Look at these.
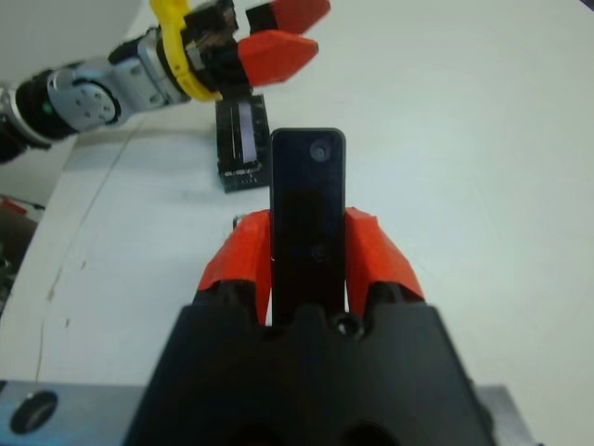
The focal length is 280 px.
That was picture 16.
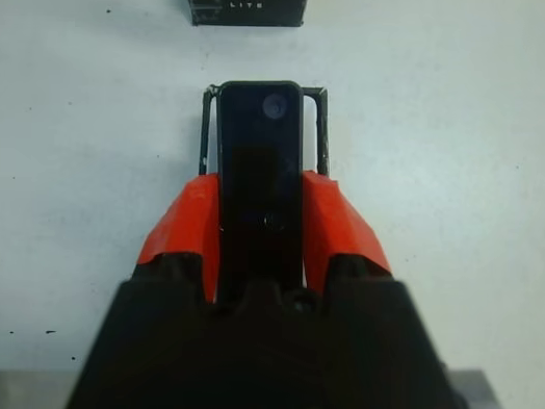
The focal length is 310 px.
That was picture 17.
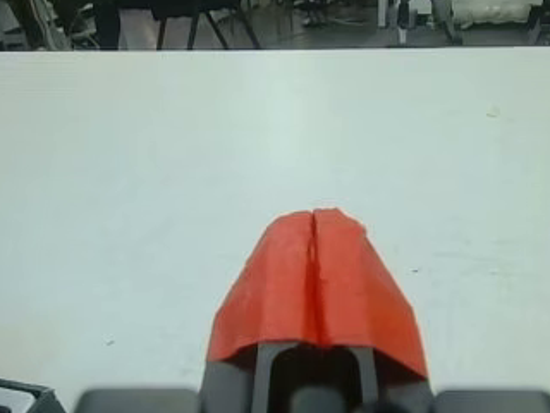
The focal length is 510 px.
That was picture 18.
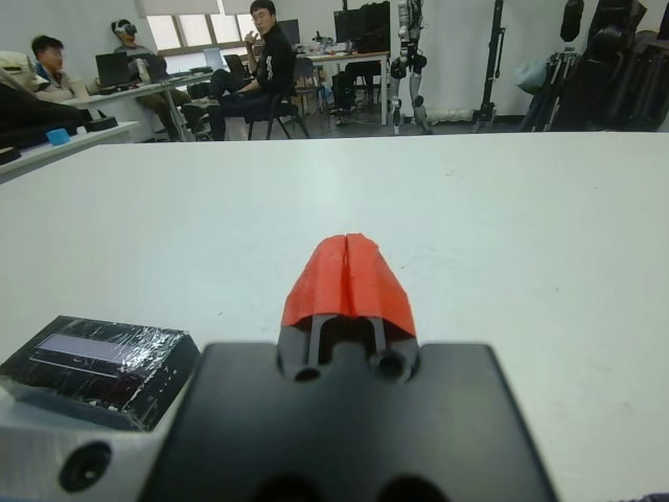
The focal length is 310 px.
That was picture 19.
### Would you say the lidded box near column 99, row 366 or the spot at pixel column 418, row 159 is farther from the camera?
spot at pixel column 418, row 159

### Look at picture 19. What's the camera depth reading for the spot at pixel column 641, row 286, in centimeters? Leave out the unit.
22.4

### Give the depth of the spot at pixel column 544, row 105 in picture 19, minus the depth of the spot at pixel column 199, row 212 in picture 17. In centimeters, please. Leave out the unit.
196.4

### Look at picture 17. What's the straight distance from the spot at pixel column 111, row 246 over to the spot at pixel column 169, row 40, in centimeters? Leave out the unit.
9.9

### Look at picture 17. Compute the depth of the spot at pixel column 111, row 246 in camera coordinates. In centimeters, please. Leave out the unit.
12.6

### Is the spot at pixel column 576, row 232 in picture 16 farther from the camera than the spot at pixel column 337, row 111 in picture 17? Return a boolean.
True

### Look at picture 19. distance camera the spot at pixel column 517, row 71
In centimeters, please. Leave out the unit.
238.2

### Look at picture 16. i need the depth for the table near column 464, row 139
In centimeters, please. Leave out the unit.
29.6

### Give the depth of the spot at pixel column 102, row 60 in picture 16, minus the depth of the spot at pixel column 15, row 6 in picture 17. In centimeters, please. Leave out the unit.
9.7

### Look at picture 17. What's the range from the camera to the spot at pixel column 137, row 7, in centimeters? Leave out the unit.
14.8

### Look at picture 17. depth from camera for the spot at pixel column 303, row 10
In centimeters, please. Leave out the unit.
14.4

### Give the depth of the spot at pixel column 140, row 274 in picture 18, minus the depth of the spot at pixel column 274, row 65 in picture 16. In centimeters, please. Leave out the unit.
8.5

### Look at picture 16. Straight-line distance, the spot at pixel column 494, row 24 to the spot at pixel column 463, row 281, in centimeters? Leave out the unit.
45.2

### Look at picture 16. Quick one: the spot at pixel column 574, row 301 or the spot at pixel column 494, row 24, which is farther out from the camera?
spot at pixel column 494, row 24

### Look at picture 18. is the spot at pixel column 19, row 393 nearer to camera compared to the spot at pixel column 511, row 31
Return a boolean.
True

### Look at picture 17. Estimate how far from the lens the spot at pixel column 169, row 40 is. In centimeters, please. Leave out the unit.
14.6

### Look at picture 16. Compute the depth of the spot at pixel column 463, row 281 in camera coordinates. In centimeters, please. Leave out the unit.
21.9

